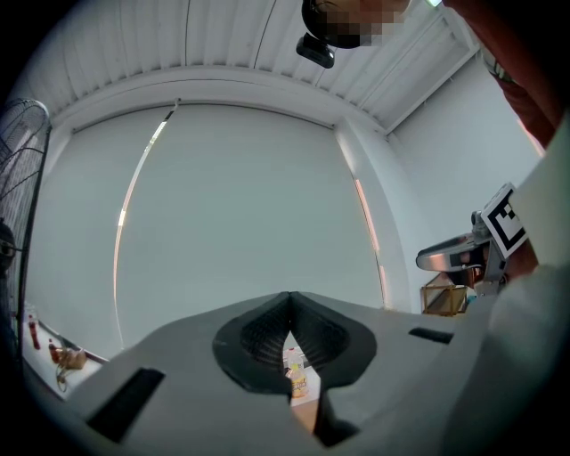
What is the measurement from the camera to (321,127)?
4.306 feet

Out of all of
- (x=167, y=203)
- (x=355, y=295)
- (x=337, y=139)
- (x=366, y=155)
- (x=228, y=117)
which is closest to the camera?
(x=167, y=203)

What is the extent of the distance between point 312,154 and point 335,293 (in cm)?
109.1

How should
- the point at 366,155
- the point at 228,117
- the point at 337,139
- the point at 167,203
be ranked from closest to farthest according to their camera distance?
the point at 167,203
the point at 228,117
the point at 366,155
the point at 337,139

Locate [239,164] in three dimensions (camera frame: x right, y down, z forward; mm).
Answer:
(-291, -398, 811)

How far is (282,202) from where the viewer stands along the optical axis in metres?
0.83

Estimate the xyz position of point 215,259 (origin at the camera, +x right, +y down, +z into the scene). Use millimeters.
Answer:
(-335, 169, 605)

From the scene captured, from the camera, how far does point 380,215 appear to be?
3.155ft

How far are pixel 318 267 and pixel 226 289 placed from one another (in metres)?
0.52

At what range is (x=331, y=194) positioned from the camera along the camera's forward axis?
39.15 inches

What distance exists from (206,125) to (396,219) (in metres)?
1.68

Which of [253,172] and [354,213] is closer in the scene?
[253,172]

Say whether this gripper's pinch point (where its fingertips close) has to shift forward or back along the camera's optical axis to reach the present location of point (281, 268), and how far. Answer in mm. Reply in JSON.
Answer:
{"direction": "forward", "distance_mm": 589}

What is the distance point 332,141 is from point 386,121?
1228 mm

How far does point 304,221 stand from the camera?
835mm

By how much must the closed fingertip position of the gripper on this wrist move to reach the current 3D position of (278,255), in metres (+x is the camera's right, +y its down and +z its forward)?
(-0.037, 0.109, 0.606)

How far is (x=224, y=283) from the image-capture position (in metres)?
0.59

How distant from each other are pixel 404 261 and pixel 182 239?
55.45 inches

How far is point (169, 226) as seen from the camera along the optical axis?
57.2 centimetres

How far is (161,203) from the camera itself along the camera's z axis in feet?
1.92

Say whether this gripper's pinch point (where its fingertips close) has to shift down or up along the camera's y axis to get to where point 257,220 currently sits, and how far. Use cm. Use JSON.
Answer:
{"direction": "up", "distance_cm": 8.0}

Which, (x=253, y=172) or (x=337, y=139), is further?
(x=337, y=139)

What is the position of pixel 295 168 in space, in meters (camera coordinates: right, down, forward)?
(0.086, -0.420, 0.953)

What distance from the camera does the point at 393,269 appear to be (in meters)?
0.84

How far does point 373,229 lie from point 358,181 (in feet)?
1.58

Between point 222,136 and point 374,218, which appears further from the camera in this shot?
point 374,218

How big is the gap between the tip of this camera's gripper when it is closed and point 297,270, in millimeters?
650
